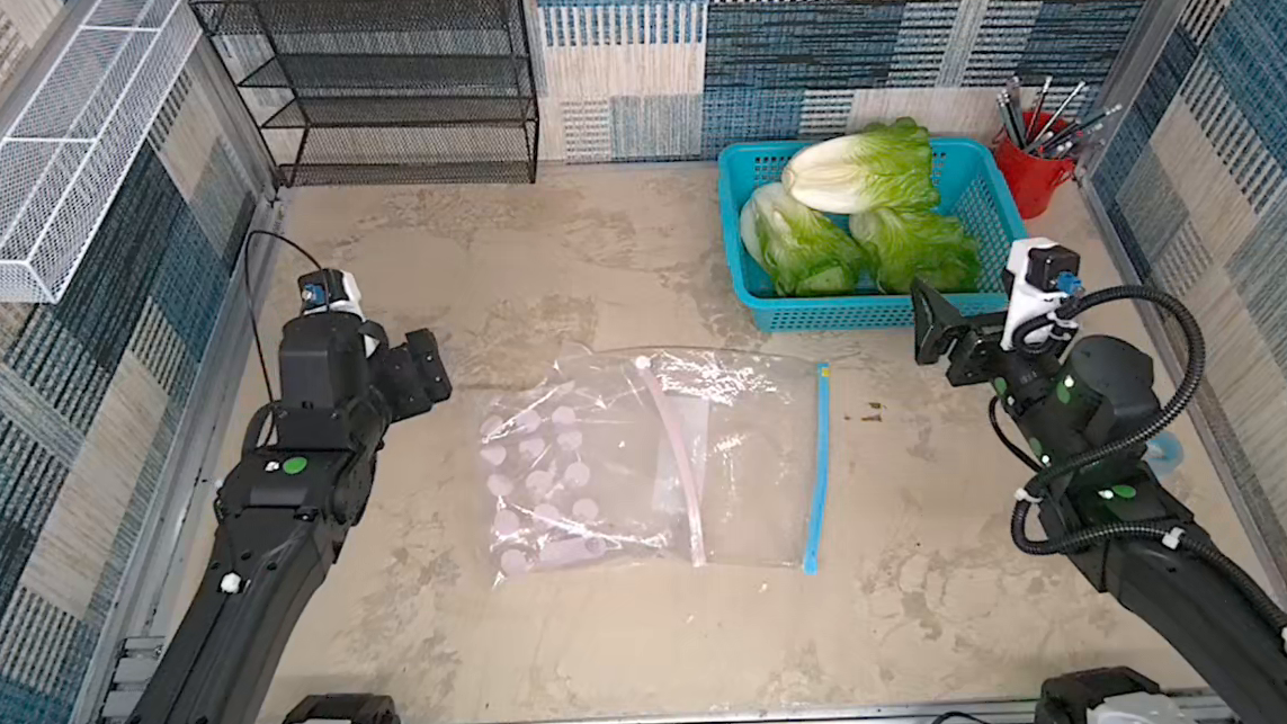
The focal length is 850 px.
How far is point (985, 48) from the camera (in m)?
1.130
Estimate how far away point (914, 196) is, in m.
1.024
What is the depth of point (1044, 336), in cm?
69.5
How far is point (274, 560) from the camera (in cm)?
51.9
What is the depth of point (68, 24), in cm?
83.0
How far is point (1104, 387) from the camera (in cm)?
60.4
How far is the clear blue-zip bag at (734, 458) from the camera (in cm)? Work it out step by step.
Actual span ≈ 24.5 cm
Edge pixels: (729, 565), (738, 351)
Apparent span = √((738 - 729)² + (565 - 351)²) = 214 px
Distance from the camera = focal length · actual span / apparent span = 850 · 24.5 / 214 = 97.3 cm
